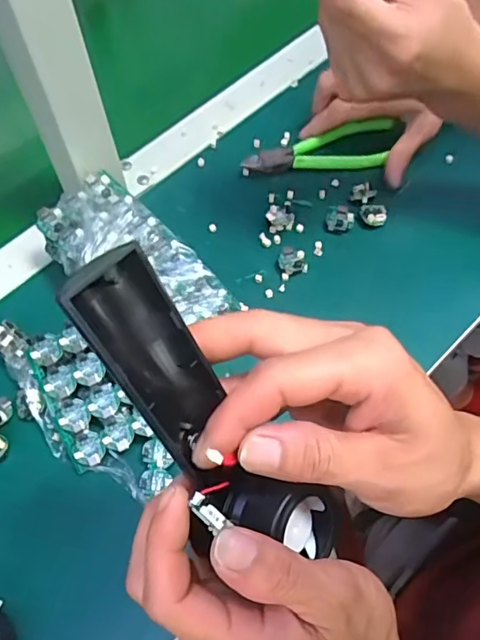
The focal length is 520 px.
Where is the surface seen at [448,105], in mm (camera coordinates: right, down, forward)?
(148, -138, 406)

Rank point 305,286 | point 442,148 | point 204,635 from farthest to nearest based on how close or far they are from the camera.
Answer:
point 442,148 > point 305,286 > point 204,635

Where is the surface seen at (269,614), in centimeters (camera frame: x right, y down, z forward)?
(1.2, 12.2, 18.8)

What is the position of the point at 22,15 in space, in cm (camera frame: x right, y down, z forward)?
(-12.5, -16.5, 37.2)

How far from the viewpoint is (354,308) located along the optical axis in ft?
1.500

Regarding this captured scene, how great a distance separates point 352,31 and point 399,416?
24.4 centimetres

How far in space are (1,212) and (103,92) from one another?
0.371 meters

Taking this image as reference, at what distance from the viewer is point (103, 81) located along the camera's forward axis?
1197mm

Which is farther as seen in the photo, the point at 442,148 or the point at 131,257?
the point at 442,148

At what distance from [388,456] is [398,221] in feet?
1.081

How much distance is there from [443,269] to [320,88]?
7.53 inches

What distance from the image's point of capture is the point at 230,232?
0.489 m

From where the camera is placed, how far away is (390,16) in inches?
13.49

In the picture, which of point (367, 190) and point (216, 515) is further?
point (367, 190)

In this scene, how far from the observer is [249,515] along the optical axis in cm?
22.6

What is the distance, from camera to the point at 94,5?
41.71 inches

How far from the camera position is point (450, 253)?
1.555ft

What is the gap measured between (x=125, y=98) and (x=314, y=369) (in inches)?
44.76

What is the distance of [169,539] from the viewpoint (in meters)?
0.187

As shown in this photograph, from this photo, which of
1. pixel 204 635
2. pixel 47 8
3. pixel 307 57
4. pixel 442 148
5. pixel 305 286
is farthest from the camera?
pixel 307 57

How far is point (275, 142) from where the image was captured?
542mm

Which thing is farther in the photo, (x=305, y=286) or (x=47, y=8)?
(x=305, y=286)

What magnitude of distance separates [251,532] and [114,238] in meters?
0.293
